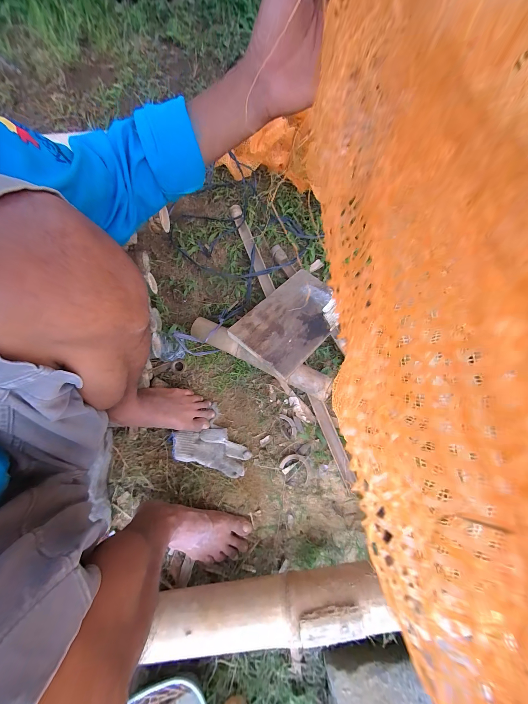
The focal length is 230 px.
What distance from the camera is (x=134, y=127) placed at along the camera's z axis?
0.925ft

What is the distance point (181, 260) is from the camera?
27.22 inches

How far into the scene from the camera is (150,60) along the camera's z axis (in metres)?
0.823

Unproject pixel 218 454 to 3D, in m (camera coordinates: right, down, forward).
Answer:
(-0.110, 0.250, 0.566)

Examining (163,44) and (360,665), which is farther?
(163,44)

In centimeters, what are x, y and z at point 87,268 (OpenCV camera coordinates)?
(-10.5, -5.0, 13.9)

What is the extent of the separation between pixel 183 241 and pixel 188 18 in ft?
3.474

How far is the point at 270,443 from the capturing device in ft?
1.912

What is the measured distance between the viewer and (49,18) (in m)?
0.842

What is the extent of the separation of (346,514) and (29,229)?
68.1 centimetres

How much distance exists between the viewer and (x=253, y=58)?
0.250 metres

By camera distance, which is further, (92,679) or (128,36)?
(128,36)

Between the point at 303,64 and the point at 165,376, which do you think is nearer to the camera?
the point at 303,64

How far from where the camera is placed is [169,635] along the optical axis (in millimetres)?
401

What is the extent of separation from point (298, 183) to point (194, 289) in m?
0.444

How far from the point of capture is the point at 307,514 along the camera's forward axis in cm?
53.5

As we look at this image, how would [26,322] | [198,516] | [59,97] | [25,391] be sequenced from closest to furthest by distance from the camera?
[26,322]
[25,391]
[198,516]
[59,97]

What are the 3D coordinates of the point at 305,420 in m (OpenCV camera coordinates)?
(0.107, 0.177, 0.600)

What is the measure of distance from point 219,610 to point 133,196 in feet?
2.222

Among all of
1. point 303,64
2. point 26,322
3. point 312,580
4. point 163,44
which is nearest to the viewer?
point 26,322

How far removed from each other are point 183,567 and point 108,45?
1667 mm

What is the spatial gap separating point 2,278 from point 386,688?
798 mm

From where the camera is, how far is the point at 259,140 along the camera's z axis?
613 mm
